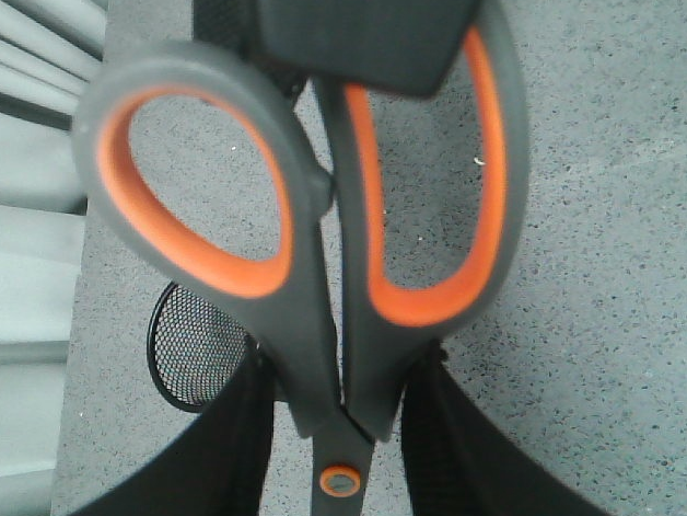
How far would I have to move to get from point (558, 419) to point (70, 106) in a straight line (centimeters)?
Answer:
55.1 centimeters
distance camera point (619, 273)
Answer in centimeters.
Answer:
31.4 centimeters
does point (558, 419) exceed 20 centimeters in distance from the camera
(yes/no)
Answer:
Yes
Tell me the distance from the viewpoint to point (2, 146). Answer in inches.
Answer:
20.5 inches
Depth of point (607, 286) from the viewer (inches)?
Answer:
12.4 inches
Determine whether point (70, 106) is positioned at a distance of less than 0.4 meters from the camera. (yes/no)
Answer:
No
